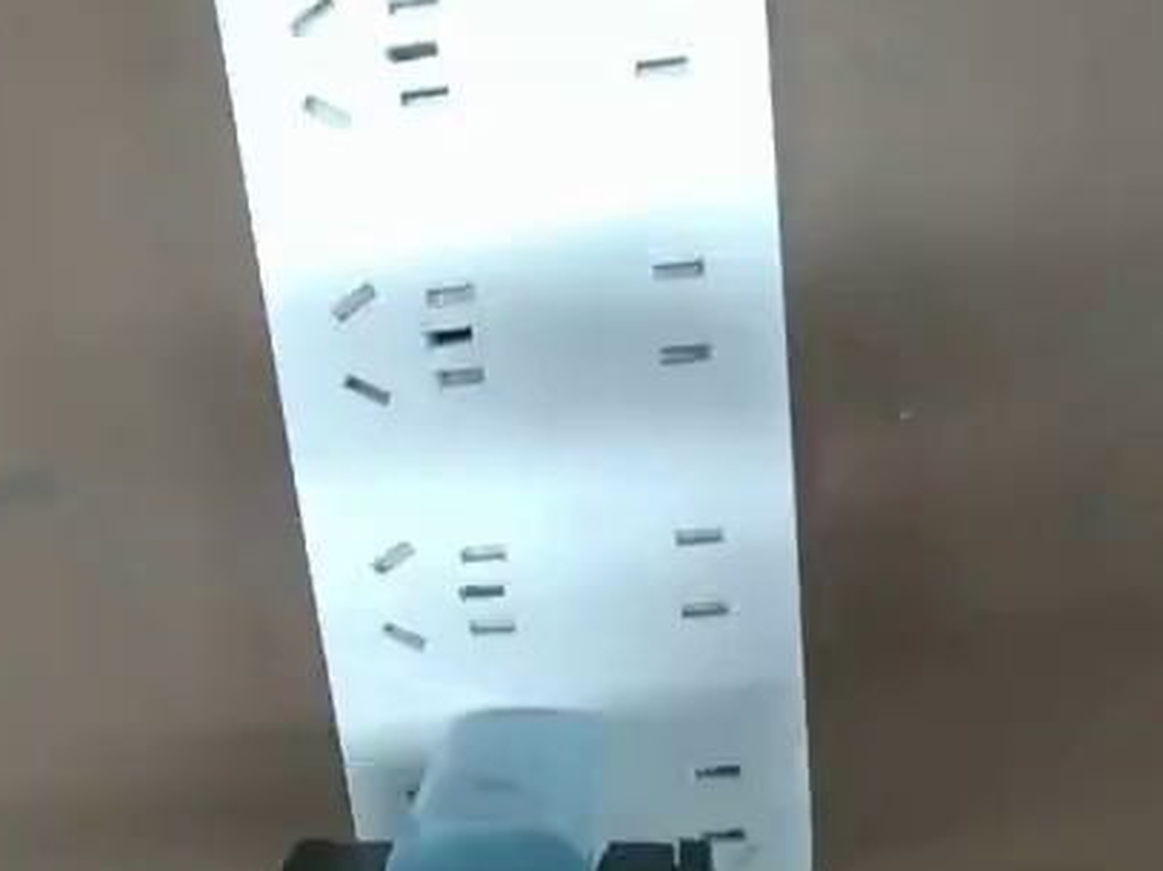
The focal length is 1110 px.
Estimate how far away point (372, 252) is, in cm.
17.0
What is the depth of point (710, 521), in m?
0.177
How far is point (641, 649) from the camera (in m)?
0.183
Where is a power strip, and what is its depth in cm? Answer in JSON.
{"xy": [504, 104], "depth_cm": 16.3}
